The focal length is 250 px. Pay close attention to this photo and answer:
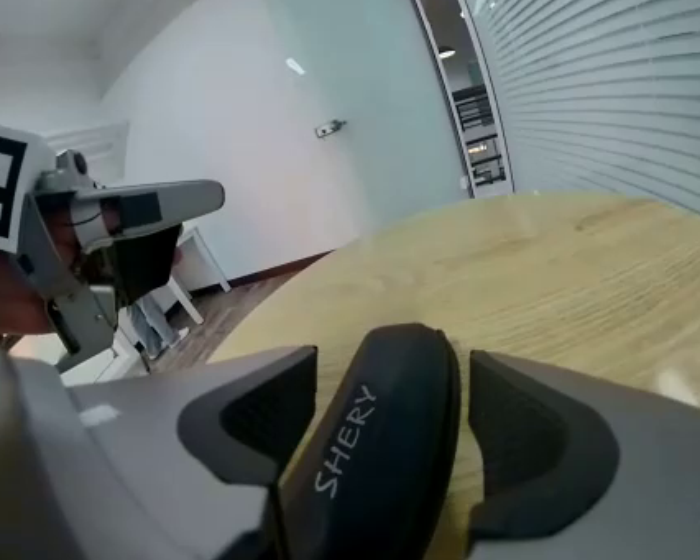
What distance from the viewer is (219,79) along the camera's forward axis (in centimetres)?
139.5

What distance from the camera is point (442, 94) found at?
1178mm

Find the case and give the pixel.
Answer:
(365, 473)

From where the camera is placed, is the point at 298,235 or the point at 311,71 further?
the point at 298,235

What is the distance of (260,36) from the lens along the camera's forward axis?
45.81 inches

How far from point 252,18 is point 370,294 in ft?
6.721

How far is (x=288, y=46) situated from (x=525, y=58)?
1566mm

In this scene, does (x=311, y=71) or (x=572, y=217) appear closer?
(x=572, y=217)

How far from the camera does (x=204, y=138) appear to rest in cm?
170.8

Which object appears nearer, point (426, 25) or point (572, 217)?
point (572, 217)

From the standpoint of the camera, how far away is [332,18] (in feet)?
3.349

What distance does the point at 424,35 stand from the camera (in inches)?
38.48

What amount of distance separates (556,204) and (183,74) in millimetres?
2508

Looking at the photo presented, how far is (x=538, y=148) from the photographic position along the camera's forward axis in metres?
0.443

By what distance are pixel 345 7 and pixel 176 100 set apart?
5.094ft

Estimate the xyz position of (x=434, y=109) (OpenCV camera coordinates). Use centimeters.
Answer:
(50.8, -105.9, 124.5)

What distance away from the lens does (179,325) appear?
8.023 ft

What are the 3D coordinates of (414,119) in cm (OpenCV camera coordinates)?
(39.0, -101.1, 131.0)
